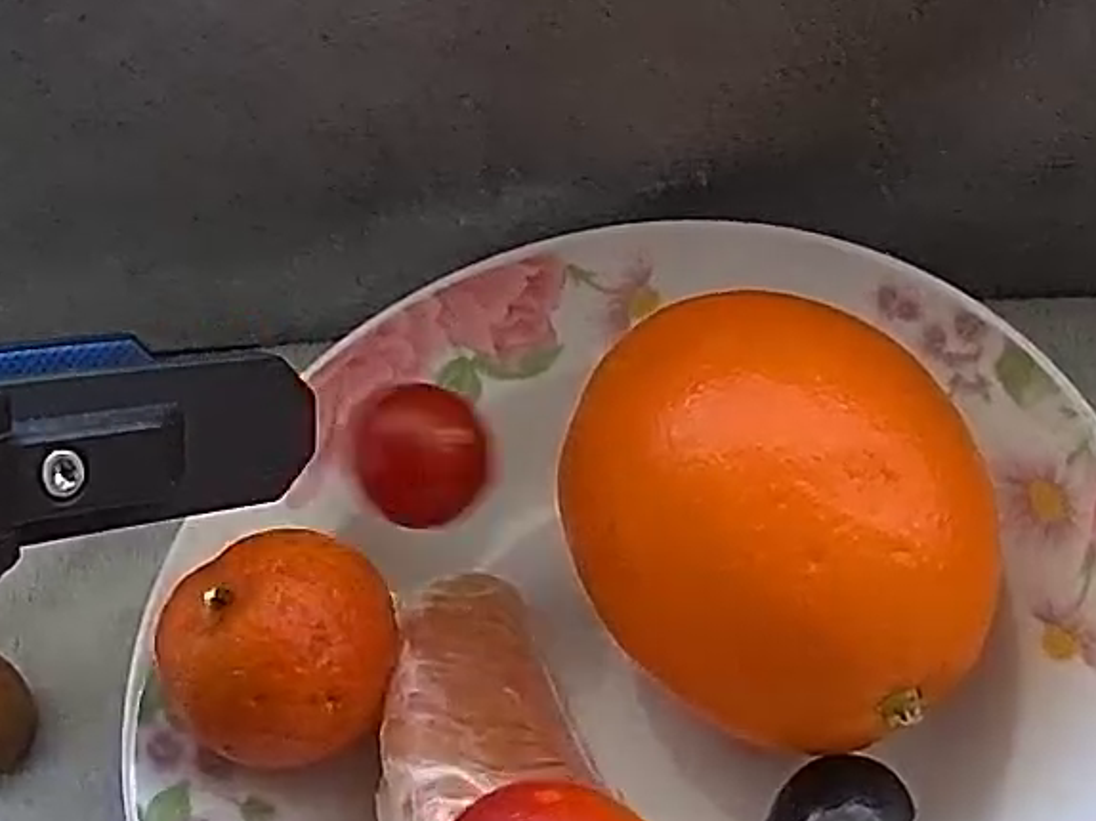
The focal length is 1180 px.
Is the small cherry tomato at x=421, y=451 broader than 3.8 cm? no
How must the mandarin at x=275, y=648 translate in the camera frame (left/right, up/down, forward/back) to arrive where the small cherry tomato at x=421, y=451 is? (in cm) right: 2.1 cm; up: 3.2 cm; forward: 2.0 cm
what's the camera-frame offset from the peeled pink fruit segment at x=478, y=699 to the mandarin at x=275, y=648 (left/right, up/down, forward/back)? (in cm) left: 3.0 cm; up: 1.0 cm; back: 1.9 cm
